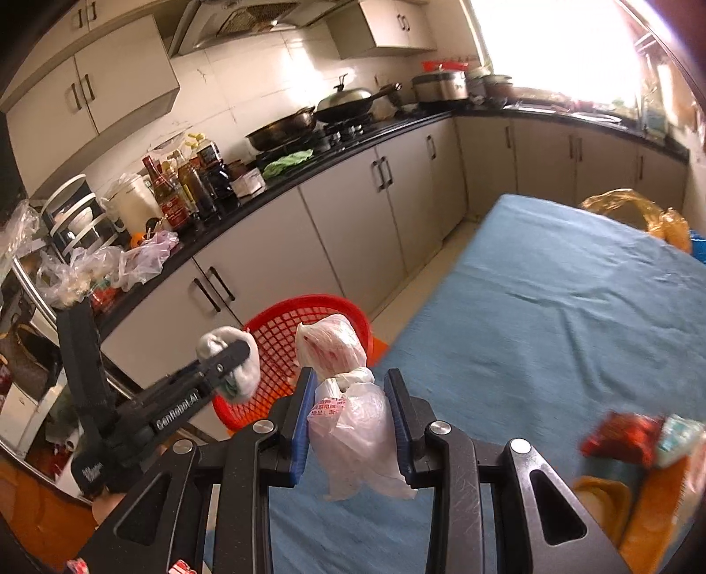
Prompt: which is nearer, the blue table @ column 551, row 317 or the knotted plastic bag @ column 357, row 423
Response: The knotted plastic bag.

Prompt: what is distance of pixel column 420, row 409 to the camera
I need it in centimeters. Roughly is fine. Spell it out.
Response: Nine centimetres.

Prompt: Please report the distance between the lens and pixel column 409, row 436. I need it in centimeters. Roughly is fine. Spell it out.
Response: Seven centimetres.

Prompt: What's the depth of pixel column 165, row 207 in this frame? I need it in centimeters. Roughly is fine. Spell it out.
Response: Sixty-five centimetres.

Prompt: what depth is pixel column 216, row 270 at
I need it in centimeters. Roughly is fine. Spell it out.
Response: Seventy centimetres.

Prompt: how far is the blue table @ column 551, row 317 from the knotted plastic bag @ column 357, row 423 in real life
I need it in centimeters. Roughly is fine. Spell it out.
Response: Twenty-five centimetres.

